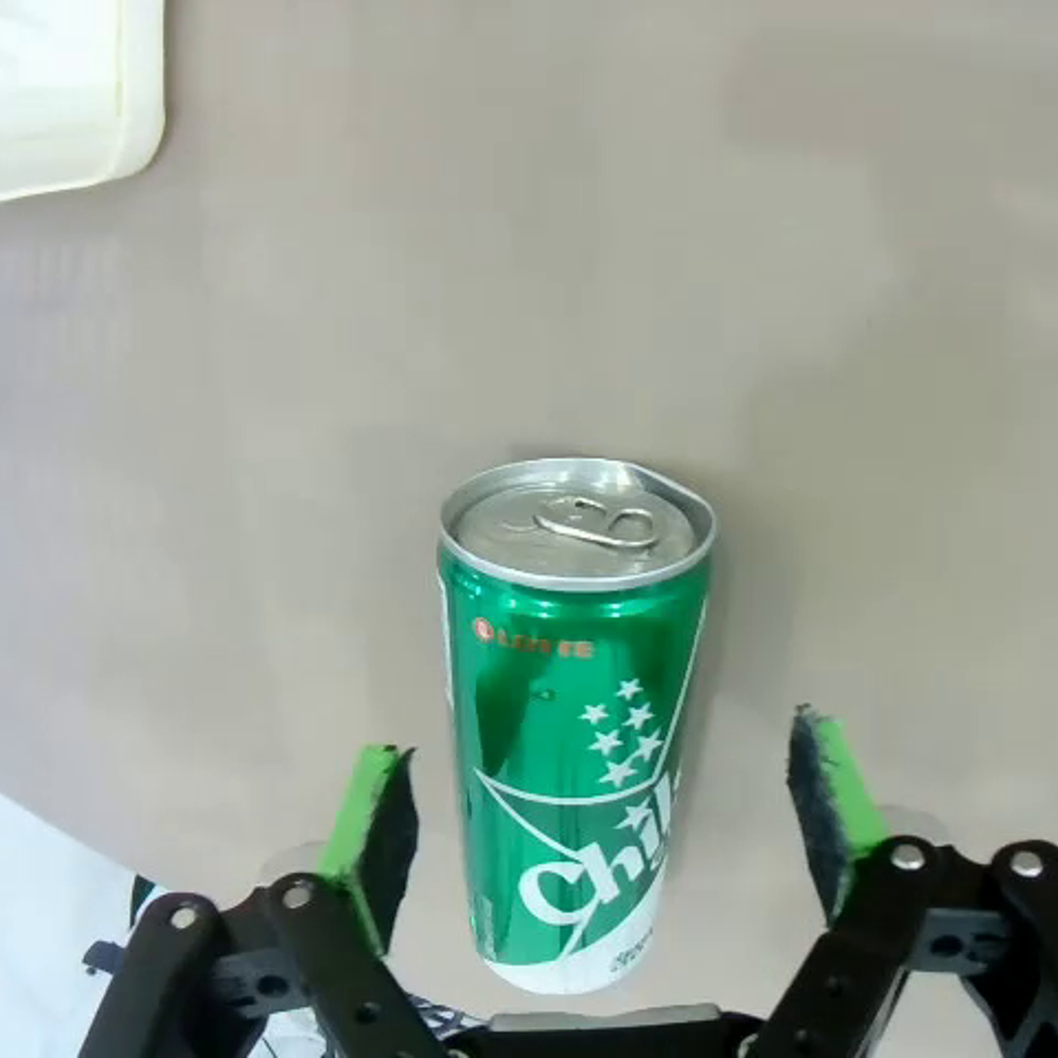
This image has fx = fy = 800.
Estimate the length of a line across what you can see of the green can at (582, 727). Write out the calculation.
True span: about 4.7 cm
Opposite edges: (452, 709), (680, 741)
Span in the image = sqrt((680 - 452)^2 + (741 - 709)^2) = 230 px
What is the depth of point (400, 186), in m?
0.16
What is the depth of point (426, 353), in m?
0.17
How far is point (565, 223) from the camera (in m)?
0.15
